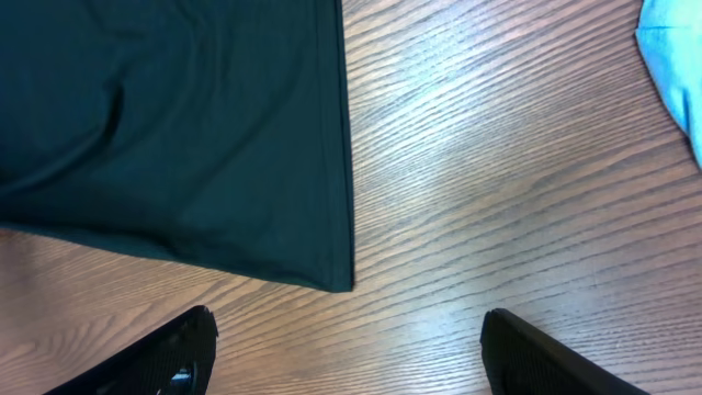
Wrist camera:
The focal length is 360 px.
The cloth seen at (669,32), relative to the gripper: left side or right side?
Going by the photo, right.
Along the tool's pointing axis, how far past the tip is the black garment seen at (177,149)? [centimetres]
25.7 cm or so.
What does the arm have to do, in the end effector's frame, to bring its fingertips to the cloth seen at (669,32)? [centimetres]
It's 17.6 cm right, 7.2 cm up and 14.4 cm forward in the gripper's frame.
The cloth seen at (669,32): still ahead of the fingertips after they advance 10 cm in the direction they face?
Yes
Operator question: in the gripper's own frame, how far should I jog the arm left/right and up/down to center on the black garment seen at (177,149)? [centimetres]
Shift 16.7 cm left and 3.0 cm down.
